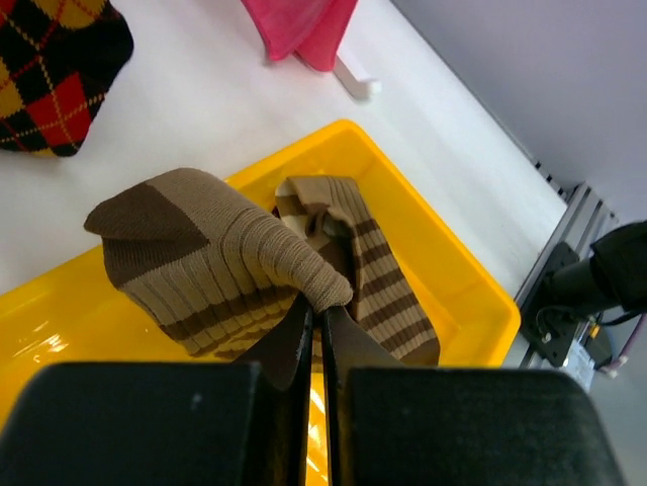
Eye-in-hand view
How far does the striped sock at (x=207, y=258) sit from the spot at pixel (x=81, y=266)? Tell me briefly. -> It comes to 0.123 m.
How far does the spot at pixel (x=362, y=91) sit from the spot at pixel (x=18, y=119)? Tell me briefly. -> It comes to 0.351 m.
How far does the spot at pixel (x=31, y=42) sit from the spot at pixel (x=174, y=339)? Tell me briefly. -> It comes to 0.166 m.
